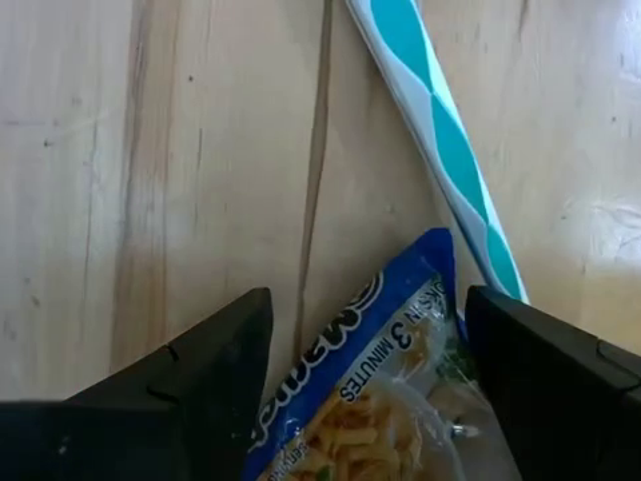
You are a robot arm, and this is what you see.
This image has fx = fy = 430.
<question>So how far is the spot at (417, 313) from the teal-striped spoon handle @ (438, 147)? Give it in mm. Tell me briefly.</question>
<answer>The 3D distance between the spot at (417, 313) and the teal-striped spoon handle @ (438, 147) comes to 38 millimetres.</answer>
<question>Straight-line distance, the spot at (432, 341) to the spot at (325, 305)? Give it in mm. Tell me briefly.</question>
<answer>The spot at (325, 305) lies at a distance from the spot at (432, 341) of about 28 millimetres.</answer>
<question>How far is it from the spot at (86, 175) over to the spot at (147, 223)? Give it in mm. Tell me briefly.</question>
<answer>Taking depth into account, the spot at (86, 175) and the spot at (147, 223) are 16 millimetres apart.</answer>
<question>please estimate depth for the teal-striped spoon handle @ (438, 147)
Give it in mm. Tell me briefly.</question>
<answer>Seen from the camera, the teal-striped spoon handle @ (438, 147) lies at a depth of 98 millimetres.</answer>
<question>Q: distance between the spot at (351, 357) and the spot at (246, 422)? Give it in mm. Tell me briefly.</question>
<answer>The distance of the spot at (351, 357) from the spot at (246, 422) is about 25 millimetres.</answer>
